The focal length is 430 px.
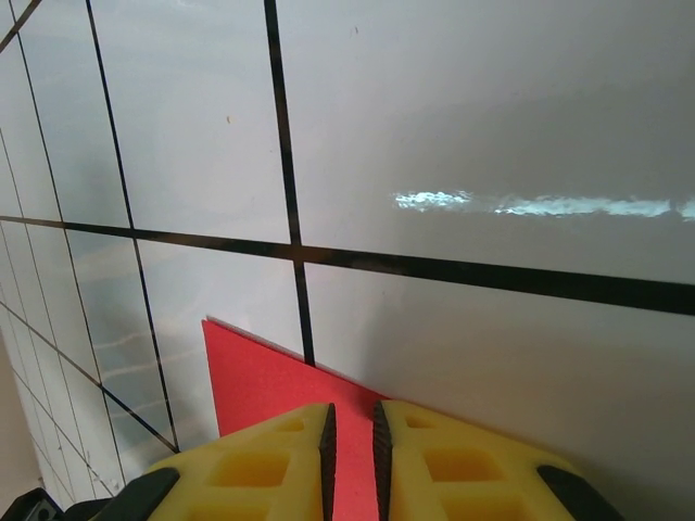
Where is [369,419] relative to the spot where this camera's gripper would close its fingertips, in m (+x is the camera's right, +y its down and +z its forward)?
(0.003, 0.001, 0.004)

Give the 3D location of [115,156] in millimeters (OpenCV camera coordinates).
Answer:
(-89, -42, 164)

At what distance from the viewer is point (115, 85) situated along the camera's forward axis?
0.489 feet

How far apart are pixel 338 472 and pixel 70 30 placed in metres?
0.19

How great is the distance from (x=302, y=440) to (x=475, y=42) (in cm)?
6.8

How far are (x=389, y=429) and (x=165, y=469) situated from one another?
0.119 feet

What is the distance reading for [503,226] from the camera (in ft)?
0.22

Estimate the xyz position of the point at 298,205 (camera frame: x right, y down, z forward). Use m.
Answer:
(-0.011, -0.014, 0.098)

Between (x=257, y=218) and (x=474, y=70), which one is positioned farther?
(x=257, y=218)

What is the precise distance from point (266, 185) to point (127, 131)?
0.262ft

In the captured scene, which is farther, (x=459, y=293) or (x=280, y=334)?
(x=280, y=334)

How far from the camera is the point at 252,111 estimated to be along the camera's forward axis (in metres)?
0.10

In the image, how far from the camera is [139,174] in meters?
0.15

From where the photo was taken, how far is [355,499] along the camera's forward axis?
108mm

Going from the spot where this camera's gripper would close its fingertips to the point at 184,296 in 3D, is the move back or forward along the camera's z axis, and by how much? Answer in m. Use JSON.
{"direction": "forward", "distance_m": 0.057}

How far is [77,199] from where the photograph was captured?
0.679ft

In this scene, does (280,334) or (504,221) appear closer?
(504,221)

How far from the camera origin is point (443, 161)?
71 mm

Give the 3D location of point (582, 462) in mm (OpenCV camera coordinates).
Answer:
(37, 31, 66)

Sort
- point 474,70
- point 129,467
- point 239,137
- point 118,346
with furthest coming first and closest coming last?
point 129,467 → point 118,346 → point 239,137 → point 474,70

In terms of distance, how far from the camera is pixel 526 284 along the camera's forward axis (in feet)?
0.22

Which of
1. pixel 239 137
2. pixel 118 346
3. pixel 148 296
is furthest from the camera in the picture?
pixel 118 346

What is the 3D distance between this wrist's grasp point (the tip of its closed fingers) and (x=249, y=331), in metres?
0.05

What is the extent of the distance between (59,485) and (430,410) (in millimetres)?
600

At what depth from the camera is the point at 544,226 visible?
0.204 feet

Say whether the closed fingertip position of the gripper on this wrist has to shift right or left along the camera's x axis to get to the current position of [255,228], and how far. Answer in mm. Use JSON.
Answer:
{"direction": "left", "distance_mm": 26}

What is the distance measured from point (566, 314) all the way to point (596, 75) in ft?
0.11
